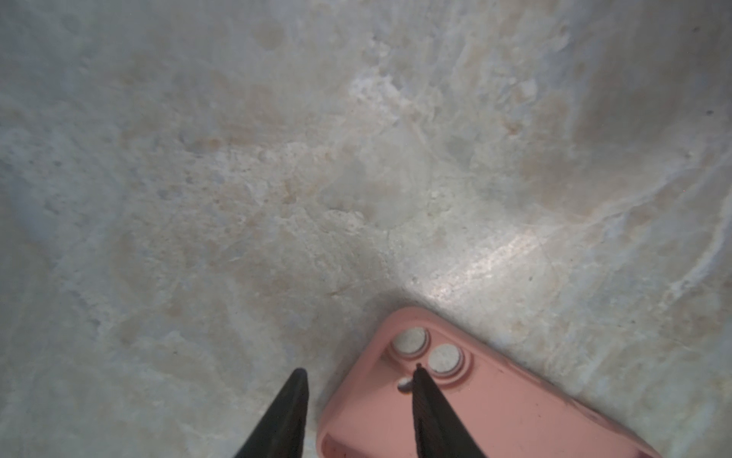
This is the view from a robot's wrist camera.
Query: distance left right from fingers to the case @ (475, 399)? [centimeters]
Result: Roughly 5.1 cm to the right.
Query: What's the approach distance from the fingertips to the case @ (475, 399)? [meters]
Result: 0.007 m or so.
